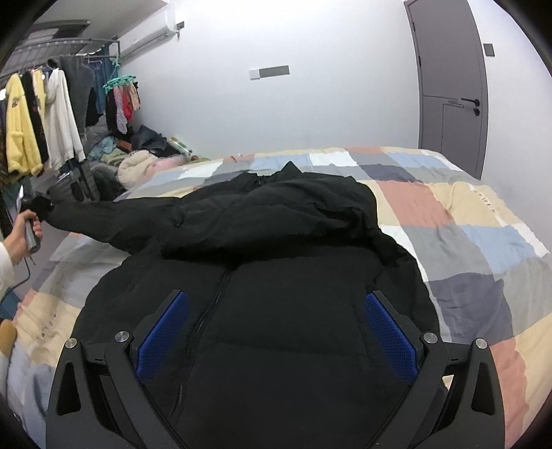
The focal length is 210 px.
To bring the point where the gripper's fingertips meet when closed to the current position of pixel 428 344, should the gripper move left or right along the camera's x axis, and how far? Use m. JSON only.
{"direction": "right", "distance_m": 0.060}

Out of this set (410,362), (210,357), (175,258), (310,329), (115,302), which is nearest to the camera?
(410,362)

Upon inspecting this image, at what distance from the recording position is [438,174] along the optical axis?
604 mm

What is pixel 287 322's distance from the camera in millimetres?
228

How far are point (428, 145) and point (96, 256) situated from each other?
92.72 inches

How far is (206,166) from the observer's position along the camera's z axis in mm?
984

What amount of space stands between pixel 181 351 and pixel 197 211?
0.243 metres

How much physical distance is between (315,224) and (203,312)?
8.26 inches

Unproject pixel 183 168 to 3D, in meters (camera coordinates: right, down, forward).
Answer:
(-0.509, -0.352, 1.057)

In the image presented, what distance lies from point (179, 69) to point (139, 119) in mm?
716

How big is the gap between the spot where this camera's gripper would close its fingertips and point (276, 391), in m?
0.118

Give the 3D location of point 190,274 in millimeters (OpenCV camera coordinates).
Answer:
(-139, 69, 324)

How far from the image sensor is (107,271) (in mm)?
410

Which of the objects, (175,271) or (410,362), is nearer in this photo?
(410,362)

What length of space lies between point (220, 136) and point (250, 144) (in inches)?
12.18

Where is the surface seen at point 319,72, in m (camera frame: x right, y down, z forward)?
(0.384, -1.382, 1.426)

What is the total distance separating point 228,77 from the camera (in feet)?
4.970

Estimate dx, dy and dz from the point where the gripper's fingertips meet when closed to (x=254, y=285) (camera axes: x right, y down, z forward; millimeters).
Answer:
(-30, 38, 157)

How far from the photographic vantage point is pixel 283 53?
135.6 cm

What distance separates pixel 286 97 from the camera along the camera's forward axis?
1.605 meters

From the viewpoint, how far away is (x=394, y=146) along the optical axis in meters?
1.716

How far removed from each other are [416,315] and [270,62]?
78.77 inches

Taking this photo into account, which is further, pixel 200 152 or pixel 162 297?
pixel 200 152

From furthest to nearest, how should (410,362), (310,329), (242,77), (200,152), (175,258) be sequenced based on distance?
(200,152) > (242,77) > (175,258) > (310,329) > (410,362)

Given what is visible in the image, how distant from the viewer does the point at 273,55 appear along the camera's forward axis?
1371mm

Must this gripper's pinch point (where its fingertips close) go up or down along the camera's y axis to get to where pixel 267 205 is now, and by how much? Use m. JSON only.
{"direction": "up", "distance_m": 0.081}

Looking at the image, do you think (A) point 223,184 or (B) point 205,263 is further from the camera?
(A) point 223,184
